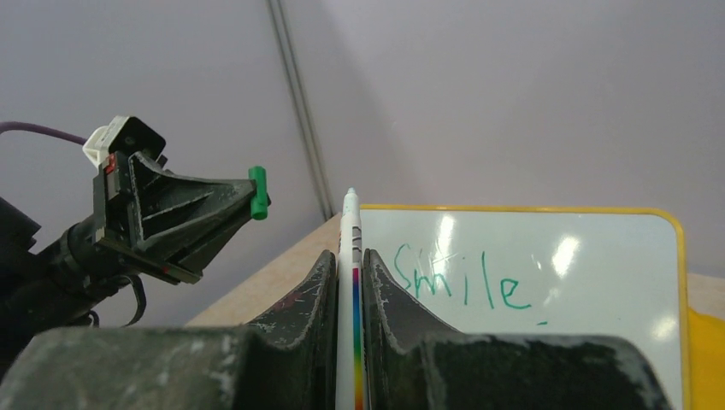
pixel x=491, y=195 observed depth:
75.7 cm
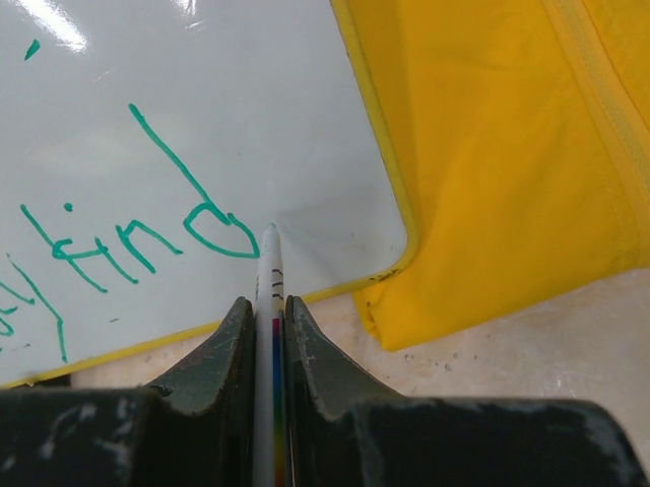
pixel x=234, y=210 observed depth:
20.3 cm
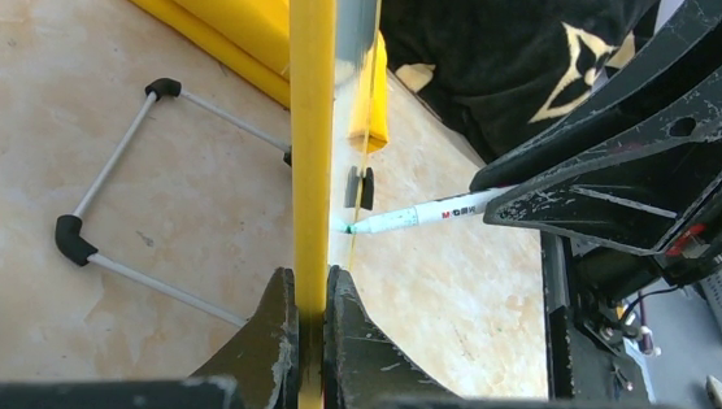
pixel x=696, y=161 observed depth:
23.4 cm
